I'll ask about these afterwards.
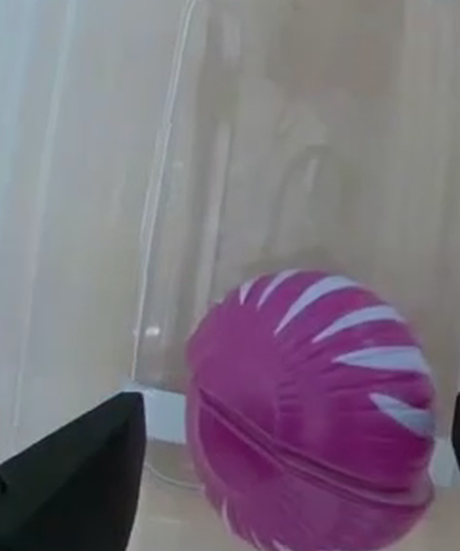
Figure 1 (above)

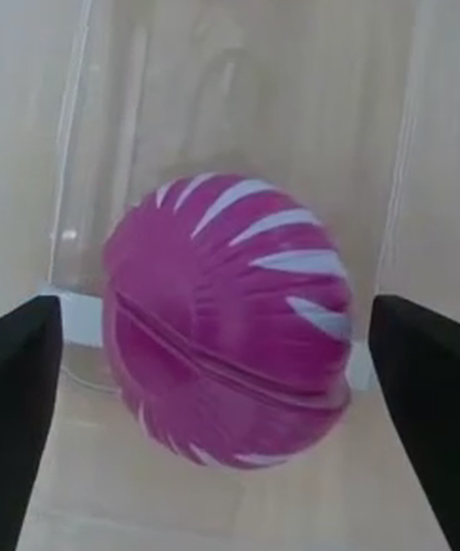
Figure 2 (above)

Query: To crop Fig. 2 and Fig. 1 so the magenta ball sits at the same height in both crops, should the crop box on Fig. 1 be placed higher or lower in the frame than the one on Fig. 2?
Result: lower
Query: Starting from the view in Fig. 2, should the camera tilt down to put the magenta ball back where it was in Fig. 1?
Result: no
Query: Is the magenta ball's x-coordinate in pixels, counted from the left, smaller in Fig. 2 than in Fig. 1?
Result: yes
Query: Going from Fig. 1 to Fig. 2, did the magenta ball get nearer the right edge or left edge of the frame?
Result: left edge
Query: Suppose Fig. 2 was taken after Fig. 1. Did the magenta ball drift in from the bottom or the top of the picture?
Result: the bottom
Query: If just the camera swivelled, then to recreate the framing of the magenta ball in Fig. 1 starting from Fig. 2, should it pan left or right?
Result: left
